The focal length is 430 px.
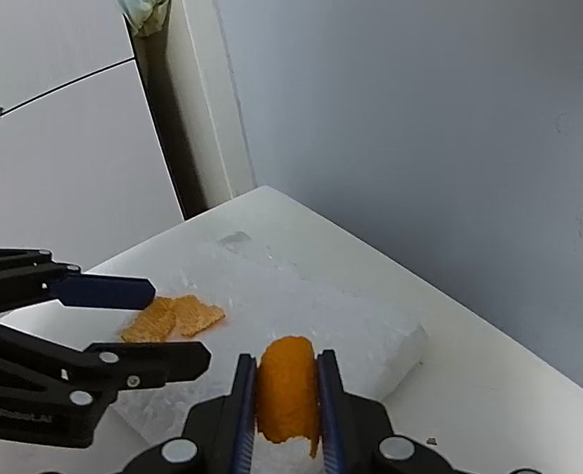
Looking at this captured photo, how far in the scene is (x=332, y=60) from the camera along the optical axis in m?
0.275

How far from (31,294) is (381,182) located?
0.227 meters

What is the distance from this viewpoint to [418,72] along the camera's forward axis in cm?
22.5

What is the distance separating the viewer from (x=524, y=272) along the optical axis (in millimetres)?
222

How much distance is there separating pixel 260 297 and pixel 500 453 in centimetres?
14.0

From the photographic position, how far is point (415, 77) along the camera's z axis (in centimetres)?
22.8

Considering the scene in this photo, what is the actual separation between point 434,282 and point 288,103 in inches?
7.01

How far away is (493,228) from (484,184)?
27mm

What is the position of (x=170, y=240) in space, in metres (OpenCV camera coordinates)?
(-0.095, 0.002, 0.330)

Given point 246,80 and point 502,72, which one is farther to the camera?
point 246,80

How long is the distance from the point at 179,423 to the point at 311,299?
0.293 feet

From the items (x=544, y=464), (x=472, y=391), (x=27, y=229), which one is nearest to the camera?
(x=544, y=464)

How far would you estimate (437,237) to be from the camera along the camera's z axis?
271mm

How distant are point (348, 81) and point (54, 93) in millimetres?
259

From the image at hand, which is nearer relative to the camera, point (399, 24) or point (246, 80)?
point (399, 24)

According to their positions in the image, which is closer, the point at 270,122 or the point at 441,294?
the point at 441,294

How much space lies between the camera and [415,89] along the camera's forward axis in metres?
0.232

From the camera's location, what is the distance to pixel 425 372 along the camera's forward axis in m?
0.194

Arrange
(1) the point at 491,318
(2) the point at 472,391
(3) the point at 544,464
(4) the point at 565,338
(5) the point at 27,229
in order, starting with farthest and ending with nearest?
(5) the point at 27,229 → (1) the point at 491,318 → (4) the point at 565,338 → (2) the point at 472,391 → (3) the point at 544,464

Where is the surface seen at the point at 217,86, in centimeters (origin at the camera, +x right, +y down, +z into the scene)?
(-6.8, -14.0, 38.3)

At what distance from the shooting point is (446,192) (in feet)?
0.815

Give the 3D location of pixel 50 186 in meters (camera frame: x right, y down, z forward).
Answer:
(-0.228, -0.051, 0.364)

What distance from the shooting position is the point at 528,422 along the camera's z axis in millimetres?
159
